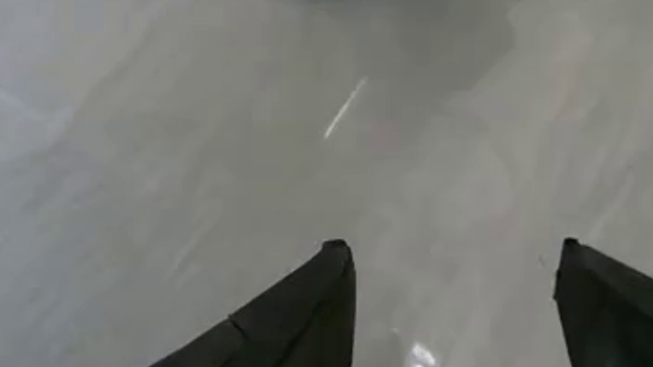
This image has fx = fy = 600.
So how far away from us is the point at x=17, y=162 in this picture in centimeters?
19.8

The point at x=585, y=301 vs the point at x=49, y=162, which is nearer the lens?
point at x=585, y=301

Tell me the distance between the camera and the point at x=119, y=162. Report lengths in centimeters.
20.0

What is the depth value of the point at x=171, y=212 in centimeters?
19.6

Tell me how far into the scene the point at x=472, y=0 sits, measured from the camera. Report lengths in centimeters.
23.3

Checking: how far is the point at x=637, y=299 from my camera right now in centimeters?
7.7

How far is the point at x=119, y=162 away from the point at x=472, y=0 in centimeters?
14.3

How far is it from the point at x=49, y=162 over to the point at x=637, y=299 in centimeters?
17.8

